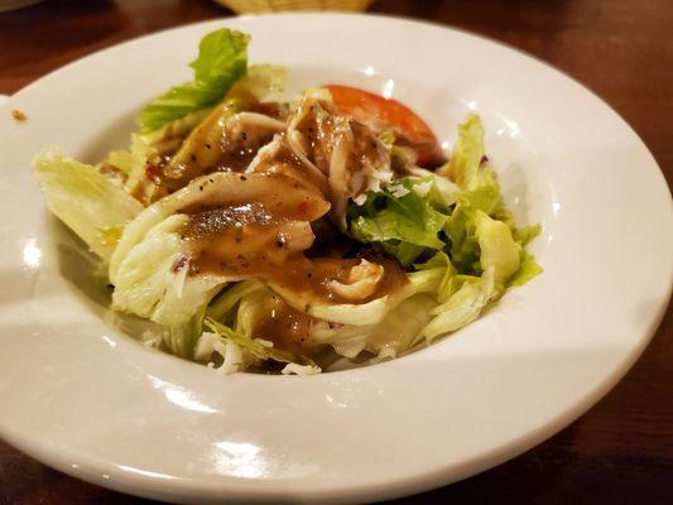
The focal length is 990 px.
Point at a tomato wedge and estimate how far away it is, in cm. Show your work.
Position in the image: (389, 120)
Edges: (327, 85), (442, 154)
Apparent size = √((442 - 327)² + (154 - 85)²) = 134 px
Physical size ≈ 5.1 cm
Distance = focal length × physical size / apparent size = 990 × 5.1 / 134 = 37.7 cm
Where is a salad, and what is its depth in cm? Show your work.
Position in the image: (288, 222)
Edges: (42, 188), (534, 260)
Apparent size = √((534 - 42)² + (260 - 188)²) = 497 px
Physical size ≈ 16.0 cm
Distance = focal length × physical size / apparent size = 990 × 16.0 / 497 = 31.9 cm
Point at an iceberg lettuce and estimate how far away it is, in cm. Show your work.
Position in the image: (85, 200)
Edges: (38, 154), (120, 235)
Apparent size = √((120 - 38)² + (235 - 154)²) = 115 px
Physical size ≈ 3.8 cm
Distance = focal length × physical size / apparent size = 990 × 3.8 / 115 = 32.7 cm
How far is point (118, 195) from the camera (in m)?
0.33
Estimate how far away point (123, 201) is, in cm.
32.7
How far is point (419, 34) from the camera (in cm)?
41.0
